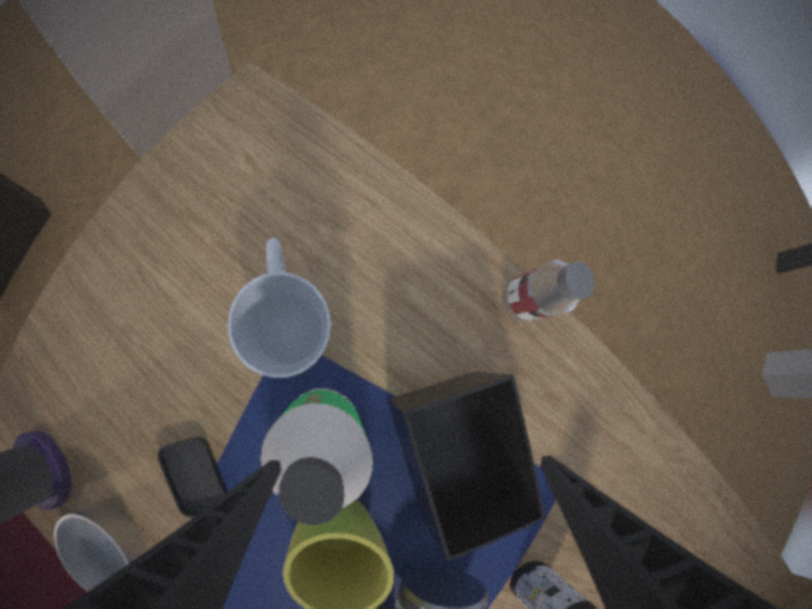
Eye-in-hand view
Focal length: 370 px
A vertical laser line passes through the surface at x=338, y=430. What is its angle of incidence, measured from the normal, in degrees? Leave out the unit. 61
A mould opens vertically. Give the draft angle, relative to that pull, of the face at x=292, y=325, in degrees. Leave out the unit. 90
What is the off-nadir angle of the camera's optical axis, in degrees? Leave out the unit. 13
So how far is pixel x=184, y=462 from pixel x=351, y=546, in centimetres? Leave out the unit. 17.8
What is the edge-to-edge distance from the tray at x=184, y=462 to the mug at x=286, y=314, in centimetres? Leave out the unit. 10.0
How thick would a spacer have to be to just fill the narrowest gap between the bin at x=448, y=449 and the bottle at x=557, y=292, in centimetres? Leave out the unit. 6.7
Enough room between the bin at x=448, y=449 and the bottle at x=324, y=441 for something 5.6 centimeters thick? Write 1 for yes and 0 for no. 0
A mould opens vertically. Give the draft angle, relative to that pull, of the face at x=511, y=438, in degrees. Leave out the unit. 0
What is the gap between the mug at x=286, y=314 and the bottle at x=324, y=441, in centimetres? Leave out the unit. 1.9
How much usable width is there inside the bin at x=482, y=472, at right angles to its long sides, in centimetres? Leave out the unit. 8.4
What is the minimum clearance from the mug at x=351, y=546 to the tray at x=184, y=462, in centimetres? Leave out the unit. 7.0
